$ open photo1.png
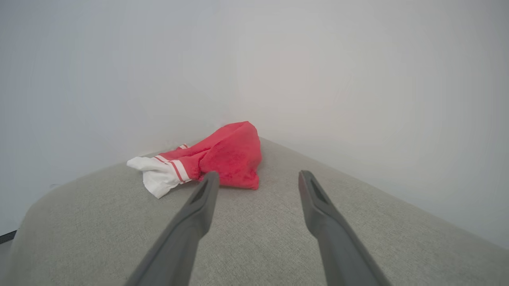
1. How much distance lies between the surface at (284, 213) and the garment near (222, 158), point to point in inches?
4.8in
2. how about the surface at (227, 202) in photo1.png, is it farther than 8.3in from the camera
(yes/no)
Yes
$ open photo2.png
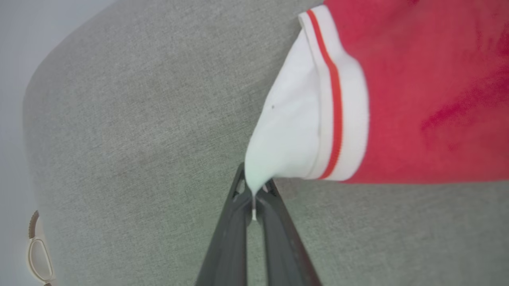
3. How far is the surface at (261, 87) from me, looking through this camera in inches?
6.4in
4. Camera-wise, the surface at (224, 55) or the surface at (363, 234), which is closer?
The surface at (363, 234)
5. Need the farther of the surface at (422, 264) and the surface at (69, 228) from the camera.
The surface at (69, 228)
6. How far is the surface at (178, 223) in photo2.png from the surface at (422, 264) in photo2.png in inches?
7.3in
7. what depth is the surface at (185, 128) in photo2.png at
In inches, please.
6.6in
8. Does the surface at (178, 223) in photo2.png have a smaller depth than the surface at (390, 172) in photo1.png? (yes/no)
Yes
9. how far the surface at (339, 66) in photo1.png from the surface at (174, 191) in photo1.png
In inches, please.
16.8in
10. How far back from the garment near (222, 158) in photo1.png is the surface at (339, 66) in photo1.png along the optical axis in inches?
5.2in
